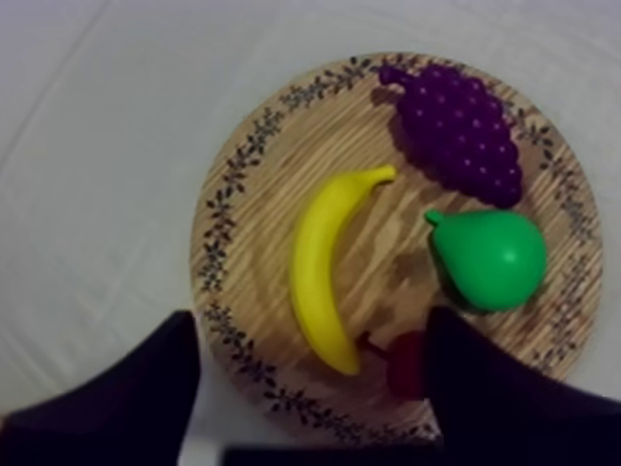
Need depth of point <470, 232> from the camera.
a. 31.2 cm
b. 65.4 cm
a
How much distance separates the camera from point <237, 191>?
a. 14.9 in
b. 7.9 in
a
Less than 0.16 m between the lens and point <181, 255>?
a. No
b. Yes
a
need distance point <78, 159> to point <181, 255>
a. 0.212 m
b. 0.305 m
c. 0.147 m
c
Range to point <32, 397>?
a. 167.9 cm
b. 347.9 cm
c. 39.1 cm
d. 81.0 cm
c
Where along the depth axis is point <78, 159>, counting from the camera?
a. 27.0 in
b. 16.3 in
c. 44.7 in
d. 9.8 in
b
